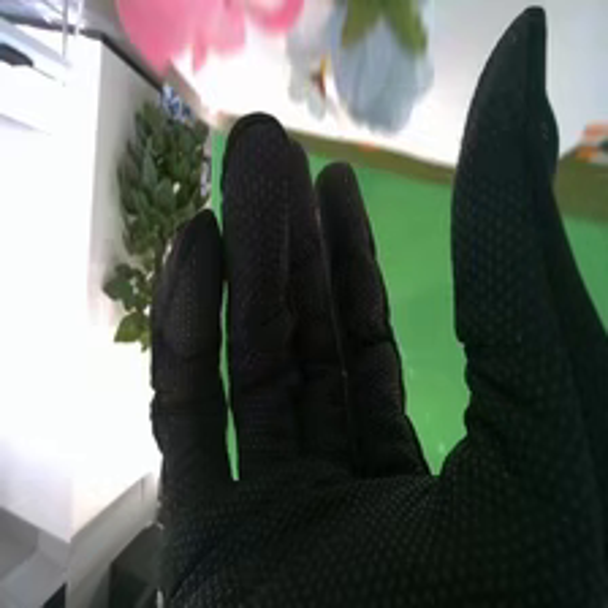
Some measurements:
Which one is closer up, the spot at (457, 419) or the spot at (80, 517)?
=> The spot at (457, 419)
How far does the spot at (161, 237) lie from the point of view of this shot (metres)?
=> 2.73 meters
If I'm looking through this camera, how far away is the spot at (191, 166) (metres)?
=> 2.76 meters
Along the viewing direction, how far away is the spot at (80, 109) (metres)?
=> 2.40 meters
